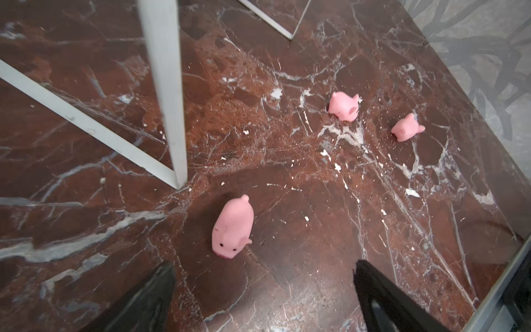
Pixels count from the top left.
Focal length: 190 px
Sweeping the pink pig at (231, 232) away from the toy at (343, 107) means moving it which way in the image, right or left? Answer: Left
To focus on the pink pig at (231, 232) instead of the toy at (343, 107), should a photographer set the lens nearer or farther? Answer: Nearer
From the viewpoint of someone looking back toward the camera, is the toy at (343, 107) left of the pink pig at (231, 232)? Answer: Yes
In a camera coordinate system whose z axis points into the scene, would the toy at (343, 107) sit at a higher z than the pink pig at (231, 232)? Answer: Yes
